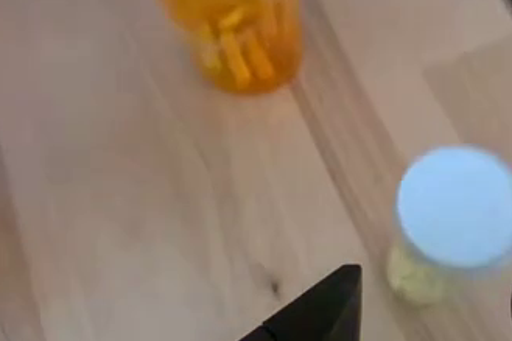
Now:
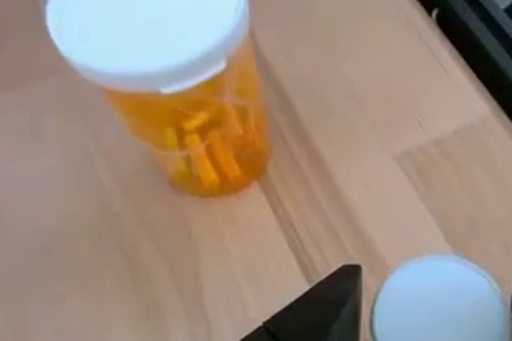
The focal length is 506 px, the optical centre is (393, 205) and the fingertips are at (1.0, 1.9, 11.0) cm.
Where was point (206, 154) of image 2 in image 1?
[240, 51]
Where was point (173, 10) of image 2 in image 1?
out of view
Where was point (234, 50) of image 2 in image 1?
out of view
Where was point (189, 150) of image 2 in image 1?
[224, 45]
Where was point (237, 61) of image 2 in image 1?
out of view
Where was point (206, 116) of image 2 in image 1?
[245, 7]
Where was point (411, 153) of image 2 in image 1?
[438, 66]
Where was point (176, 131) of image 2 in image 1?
[215, 21]
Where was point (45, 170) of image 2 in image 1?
[84, 58]
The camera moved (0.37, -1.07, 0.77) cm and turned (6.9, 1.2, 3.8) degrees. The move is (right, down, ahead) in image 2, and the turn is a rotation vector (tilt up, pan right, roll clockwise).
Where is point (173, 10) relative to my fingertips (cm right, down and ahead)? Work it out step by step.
In image 1: out of view, so can't triangulate
Depth ~ 11.9 cm
Right of the camera = (x - centre x) * depth / focal length = (173 - 393) * 11.9 / 506 = -5.2 cm
Down from the camera = (y - centre y) * depth / focal length = (10 - 205) * 11.9 / 506 = -4.6 cm
Offset = (right, down, depth) - fingertips = (-5.2, -4.6, 11.9) - (1.0, 1.9, 11.0) = (-6.2, -6.5, 0.9) cm
Between the fingers? no
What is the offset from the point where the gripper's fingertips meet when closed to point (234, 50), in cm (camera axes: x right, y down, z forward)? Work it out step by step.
In image 1: out of view, so can't triangulate
Depth ~ 12.4 cm
Right of the camera = (x - centre x) * depth / focal length = (234 - 393) * 12.4 / 506 = -3.9 cm
Down from the camera = (y - centre y) * depth / focal length = (50 - 205) * 12.4 / 506 = -3.8 cm
Offset = (right, down, depth) - fingertips = (-3.9, -3.8, 12.4) - (1.0, 1.9, 11.0) = (-4.9, -5.7, 1.4) cm
Between the fingers? no
